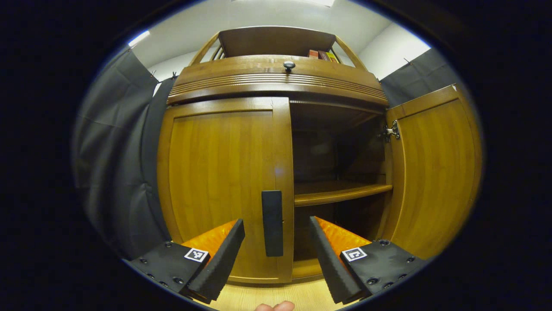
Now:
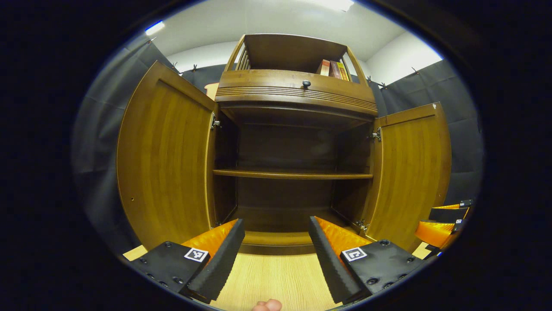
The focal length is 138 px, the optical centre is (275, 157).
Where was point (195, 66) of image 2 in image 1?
[174, 74]
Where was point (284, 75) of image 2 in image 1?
[259, 60]
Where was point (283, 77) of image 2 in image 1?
[257, 62]
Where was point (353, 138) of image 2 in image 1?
[358, 139]
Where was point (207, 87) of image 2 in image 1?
hidden
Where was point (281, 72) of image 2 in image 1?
[255, 58]
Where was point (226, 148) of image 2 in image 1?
hidden
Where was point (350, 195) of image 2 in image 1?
[360, 209]
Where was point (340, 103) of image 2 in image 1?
[340, 89]
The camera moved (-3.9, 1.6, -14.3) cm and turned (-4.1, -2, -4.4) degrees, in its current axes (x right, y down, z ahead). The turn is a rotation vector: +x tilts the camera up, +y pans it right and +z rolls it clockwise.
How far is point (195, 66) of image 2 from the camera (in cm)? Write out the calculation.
In image 1: (174, 74)
Lens distortion: too large to triangulate
Depth ≈ 87.6 cm
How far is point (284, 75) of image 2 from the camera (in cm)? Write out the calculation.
In image 1: (259, 60)
Lens distortion: too large to triangulate
Depth ≈ 38.7 cm
